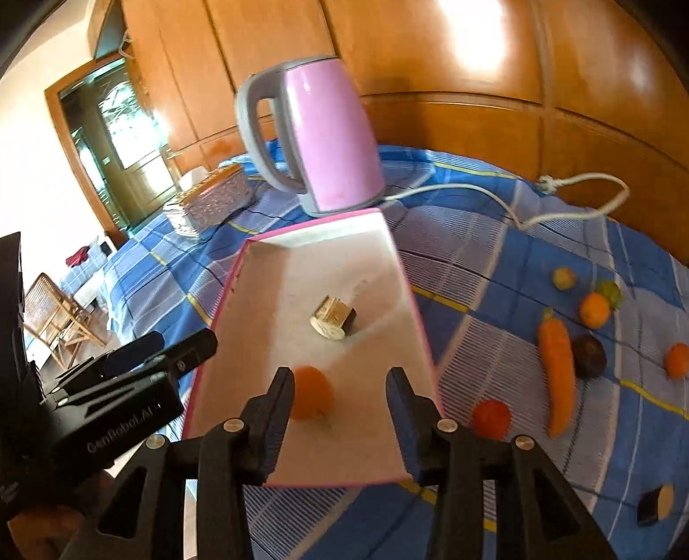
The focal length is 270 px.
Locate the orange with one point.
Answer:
(311, 393)

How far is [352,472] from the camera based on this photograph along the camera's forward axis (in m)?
0.145

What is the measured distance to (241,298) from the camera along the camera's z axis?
0.298 m

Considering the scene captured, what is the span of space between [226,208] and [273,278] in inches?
10.91

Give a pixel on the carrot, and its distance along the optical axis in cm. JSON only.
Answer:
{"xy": [556, 375], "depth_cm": 15.0}

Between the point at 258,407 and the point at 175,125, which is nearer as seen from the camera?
the point at 258,407

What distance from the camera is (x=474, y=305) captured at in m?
0.233

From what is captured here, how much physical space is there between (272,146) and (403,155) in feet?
1.295

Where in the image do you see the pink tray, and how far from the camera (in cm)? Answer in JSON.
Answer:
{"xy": [257, 250], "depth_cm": 36.0}

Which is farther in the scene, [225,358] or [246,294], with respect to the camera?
[246,294]

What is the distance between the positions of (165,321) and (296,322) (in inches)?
8.33

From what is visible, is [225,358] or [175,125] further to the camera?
[175,125]

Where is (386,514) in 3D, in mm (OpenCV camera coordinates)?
(27, 146, 120)

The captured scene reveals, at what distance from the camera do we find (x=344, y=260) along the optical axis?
314mm

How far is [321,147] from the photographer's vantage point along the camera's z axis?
1.078 ft

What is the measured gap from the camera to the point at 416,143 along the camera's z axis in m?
0.466

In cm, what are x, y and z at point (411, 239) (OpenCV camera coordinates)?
(8.1, -4.9, 31.8)

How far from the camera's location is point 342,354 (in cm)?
22.0

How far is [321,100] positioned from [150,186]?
166.67 inches

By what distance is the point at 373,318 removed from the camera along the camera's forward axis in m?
0.242
